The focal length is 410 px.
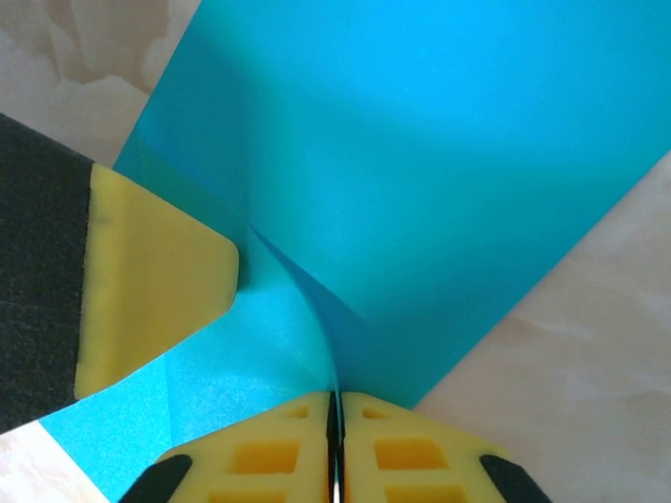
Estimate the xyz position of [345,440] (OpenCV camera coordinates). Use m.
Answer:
(0.002, 0.031, 0.068)

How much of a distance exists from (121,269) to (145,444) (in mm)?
76

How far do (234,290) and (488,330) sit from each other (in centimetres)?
5.6

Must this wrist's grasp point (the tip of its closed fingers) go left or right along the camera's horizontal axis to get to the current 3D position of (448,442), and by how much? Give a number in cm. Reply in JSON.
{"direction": "right", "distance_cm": 1.8}

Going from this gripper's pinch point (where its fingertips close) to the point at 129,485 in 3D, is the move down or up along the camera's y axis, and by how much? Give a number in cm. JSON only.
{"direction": "down", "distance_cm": 3.1}

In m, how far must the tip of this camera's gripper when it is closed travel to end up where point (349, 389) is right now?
0.006

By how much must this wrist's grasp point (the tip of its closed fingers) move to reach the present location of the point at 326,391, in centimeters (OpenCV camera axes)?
(-0.3, -0.4, 0.2)

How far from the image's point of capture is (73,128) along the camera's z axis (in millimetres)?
110

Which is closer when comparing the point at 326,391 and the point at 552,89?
the point at 552,89

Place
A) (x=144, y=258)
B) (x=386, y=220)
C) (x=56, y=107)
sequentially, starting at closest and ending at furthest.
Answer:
(x=144, y=258) < (x=386, y=220) < (x=56, y=107)

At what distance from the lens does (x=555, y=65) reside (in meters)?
0.074

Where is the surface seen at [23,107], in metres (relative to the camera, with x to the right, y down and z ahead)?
(-0.088, -0.042, 0.115)

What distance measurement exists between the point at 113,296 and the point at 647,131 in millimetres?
92

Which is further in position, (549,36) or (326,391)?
(326,391)

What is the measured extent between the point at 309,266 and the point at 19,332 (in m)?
0.054

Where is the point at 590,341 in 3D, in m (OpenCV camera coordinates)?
(0.048, 0.016, 0.077)

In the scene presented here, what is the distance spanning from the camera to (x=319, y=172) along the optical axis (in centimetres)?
9.0

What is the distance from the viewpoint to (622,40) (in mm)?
71

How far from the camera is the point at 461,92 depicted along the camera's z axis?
0.079 meters

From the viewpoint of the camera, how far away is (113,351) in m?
0.063

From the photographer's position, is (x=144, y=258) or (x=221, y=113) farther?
(x=221, y=113)

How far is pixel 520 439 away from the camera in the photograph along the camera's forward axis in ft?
0.272

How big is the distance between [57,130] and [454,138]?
0.105 meters

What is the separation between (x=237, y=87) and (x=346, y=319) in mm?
58

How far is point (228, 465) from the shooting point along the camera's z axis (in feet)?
0.207

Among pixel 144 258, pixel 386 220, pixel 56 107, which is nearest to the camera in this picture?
pixel 144 258

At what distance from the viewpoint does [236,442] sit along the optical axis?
0.224 feet
